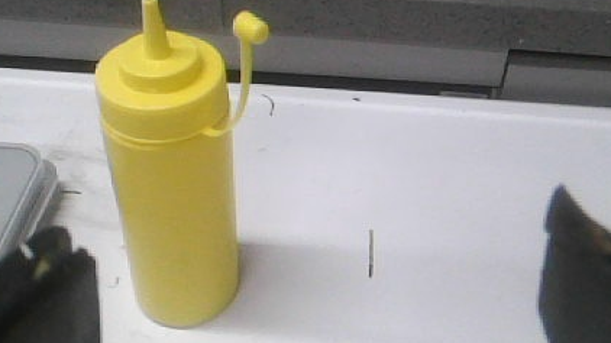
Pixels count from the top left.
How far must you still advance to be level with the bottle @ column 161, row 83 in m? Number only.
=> 0.194
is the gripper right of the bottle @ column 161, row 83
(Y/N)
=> Y.
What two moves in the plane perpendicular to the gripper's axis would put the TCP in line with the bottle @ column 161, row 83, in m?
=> left 0.065 and down 0.042
